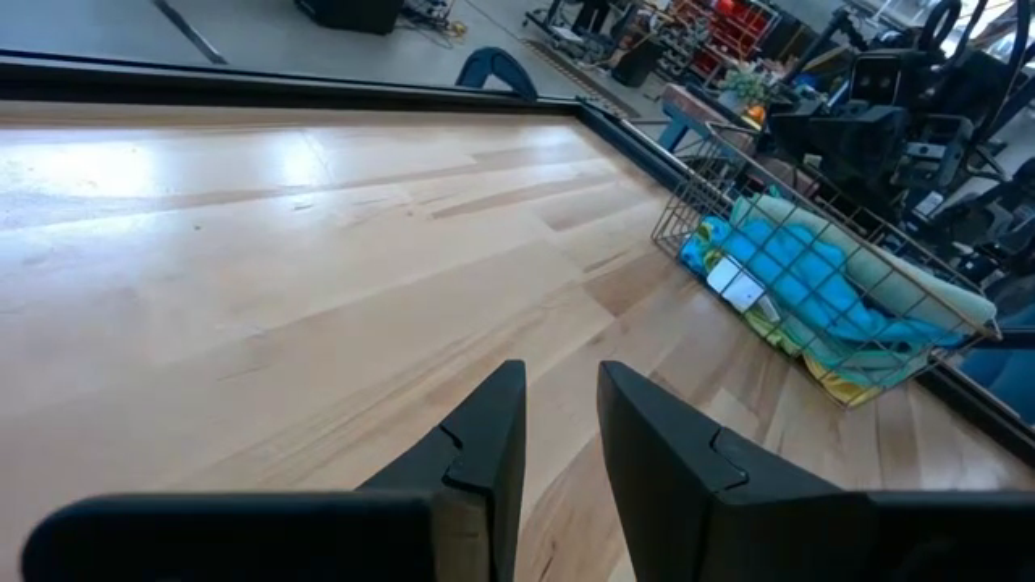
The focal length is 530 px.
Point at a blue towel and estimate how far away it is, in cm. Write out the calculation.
Pixel: (793, 261)
Opposite edges: (807, 323), (842, 252)
Size in the image = √((842 − 807)² + (323 − 252)²) = 79 px
Real size ≈ 6.8 cm
Distance from the camera = focal length × real size ÷ size in the image = 530 × 6.8 ÷ 79 = 45.6 cm
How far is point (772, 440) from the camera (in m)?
0.365
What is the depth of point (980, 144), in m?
0.460
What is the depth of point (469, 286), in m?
0.329
